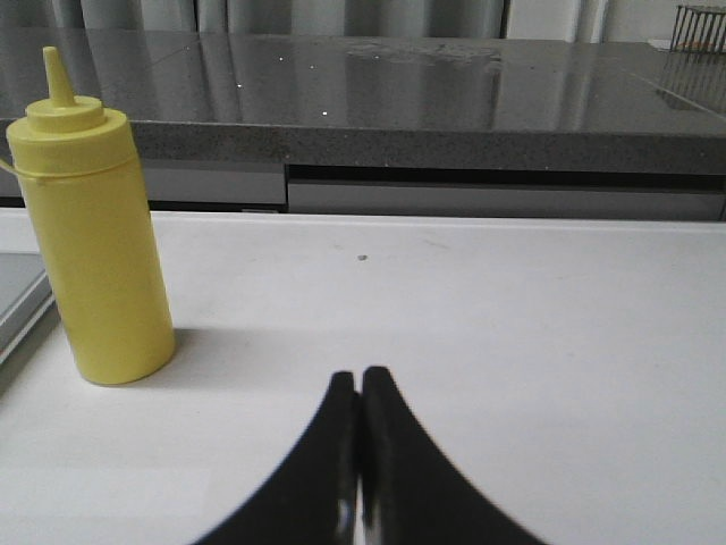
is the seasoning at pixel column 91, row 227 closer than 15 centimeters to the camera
No.
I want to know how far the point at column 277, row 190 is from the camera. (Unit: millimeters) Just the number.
591
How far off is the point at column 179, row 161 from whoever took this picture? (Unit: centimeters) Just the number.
57.4
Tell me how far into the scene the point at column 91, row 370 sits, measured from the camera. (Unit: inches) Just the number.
13.8
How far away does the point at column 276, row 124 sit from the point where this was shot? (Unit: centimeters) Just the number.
54.4
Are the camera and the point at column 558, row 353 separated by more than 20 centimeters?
Yes.
